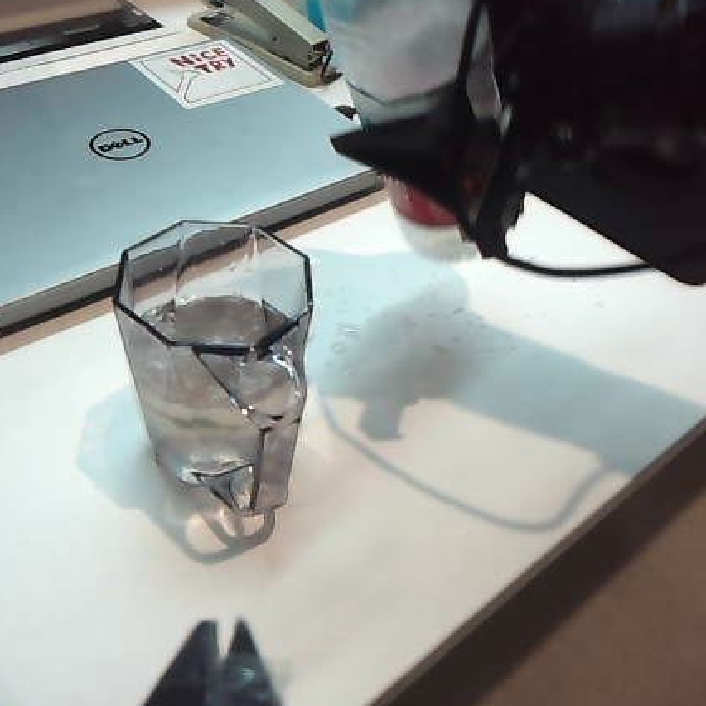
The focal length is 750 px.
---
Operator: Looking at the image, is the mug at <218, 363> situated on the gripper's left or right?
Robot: left
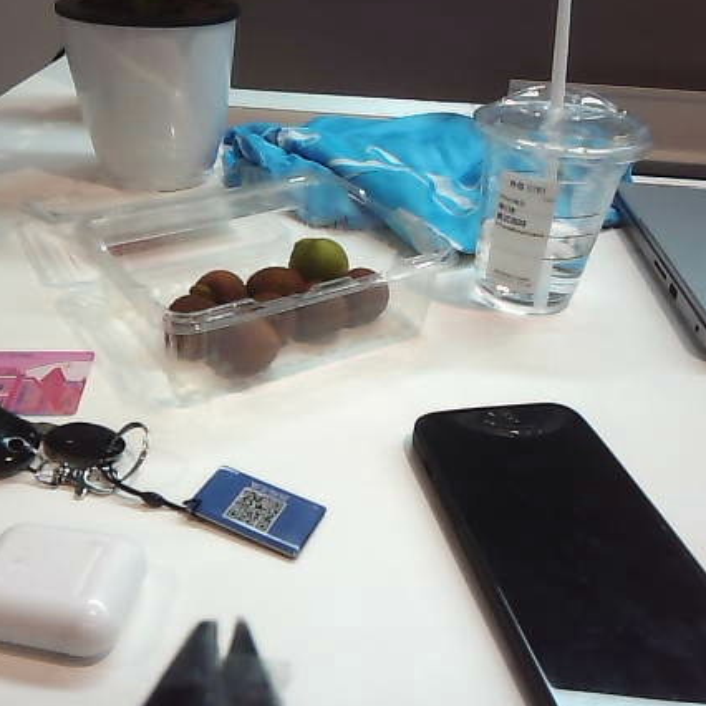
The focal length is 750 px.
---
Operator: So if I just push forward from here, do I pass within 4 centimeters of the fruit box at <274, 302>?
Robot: no
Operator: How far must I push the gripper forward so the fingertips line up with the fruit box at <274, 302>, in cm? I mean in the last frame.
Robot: 24.0 centimeters
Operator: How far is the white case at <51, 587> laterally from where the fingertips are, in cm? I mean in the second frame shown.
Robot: left: 7.0 centimeters
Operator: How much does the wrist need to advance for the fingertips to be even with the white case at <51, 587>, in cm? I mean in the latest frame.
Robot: 10.9 centimeters
